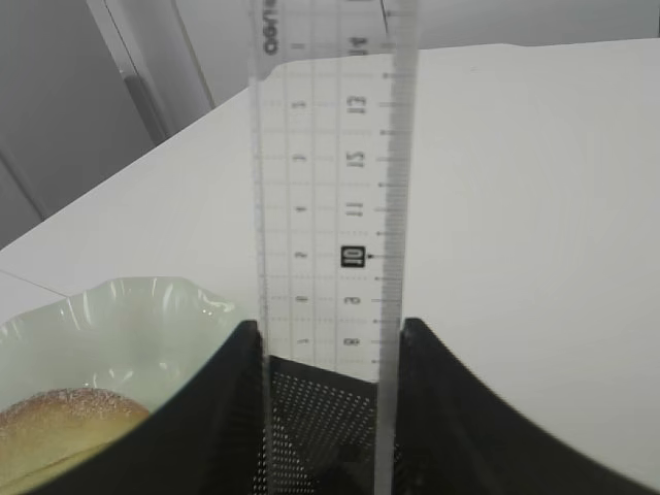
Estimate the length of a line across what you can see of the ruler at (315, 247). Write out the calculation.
Physical size ≈ 3.0 cm
Edge pixels: (258, 247), (404, 247)
Size in the image = 404 − 258 = 146 px
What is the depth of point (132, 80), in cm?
140.4
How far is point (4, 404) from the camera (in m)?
0.319
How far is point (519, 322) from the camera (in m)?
0.305
